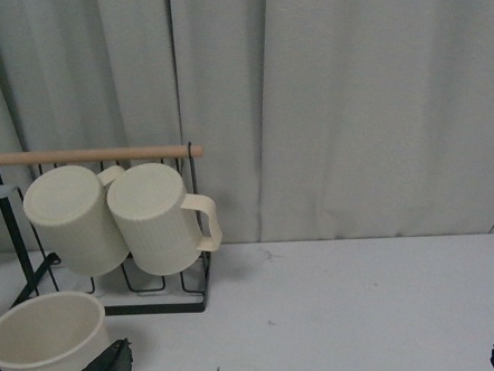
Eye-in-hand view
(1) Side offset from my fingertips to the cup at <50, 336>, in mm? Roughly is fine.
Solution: 205 to the left
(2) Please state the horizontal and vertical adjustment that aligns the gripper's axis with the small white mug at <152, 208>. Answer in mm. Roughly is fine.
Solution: 109 to the left, 113 down
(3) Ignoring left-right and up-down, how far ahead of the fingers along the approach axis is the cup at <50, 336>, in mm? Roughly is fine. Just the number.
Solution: 240
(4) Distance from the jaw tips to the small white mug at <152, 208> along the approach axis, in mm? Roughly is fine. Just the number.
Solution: 304
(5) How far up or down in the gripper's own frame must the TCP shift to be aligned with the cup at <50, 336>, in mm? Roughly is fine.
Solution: 216 down
